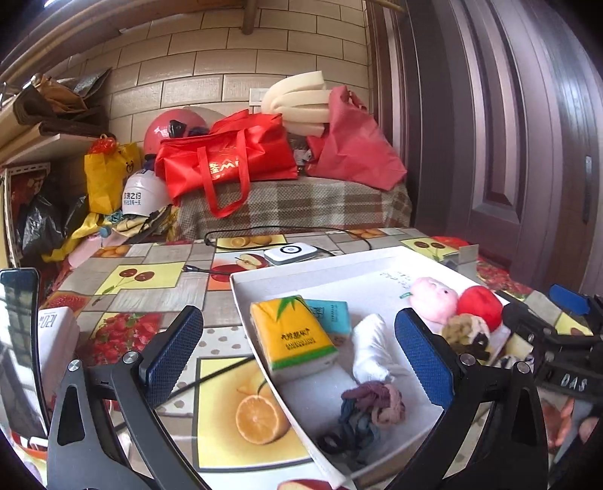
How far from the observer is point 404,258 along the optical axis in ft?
1.20

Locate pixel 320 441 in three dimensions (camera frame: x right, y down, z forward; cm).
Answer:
(1.5, 12.5, 11.0)

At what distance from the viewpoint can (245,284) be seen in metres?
0.28

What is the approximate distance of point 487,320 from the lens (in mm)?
189

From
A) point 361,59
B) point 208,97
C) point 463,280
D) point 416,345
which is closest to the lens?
point 416,345

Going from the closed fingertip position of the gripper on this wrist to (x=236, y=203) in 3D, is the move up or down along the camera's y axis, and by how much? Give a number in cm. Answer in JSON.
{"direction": "up", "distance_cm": 14.5}

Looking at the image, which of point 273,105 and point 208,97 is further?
point 208,97

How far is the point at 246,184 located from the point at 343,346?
46.4 centimetres

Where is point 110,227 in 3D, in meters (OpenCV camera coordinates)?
(-0.602, -0.063, 0.563)

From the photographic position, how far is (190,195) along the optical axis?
581 millimetres

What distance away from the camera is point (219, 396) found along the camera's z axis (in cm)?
15.7

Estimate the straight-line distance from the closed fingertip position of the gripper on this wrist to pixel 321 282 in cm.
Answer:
20.1

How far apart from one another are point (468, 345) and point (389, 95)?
908 millimetres

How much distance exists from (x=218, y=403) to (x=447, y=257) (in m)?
0.38

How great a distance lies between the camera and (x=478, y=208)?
61.2cm

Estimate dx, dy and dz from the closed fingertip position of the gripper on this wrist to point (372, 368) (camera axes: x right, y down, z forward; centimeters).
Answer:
(5.2, 5.0, 1.0)

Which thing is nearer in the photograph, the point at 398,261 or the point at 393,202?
the point at 398,261

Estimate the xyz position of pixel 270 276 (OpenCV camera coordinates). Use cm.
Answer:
(-3.6, 3.7, 29.5)

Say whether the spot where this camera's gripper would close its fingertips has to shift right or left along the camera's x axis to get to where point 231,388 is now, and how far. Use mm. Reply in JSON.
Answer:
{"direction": "left", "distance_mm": 57}

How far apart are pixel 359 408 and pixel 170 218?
704 millimetres

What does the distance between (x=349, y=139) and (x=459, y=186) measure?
1.491 feet

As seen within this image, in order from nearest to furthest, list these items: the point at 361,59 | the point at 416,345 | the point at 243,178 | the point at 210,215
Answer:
the point at 416,345
the point at 243,178
the point at 210,215
the point at 361,59

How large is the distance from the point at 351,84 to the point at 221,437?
120.3 cm

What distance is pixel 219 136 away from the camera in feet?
1.83

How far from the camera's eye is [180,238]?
606 millimetres

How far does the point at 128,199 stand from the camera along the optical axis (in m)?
0.60
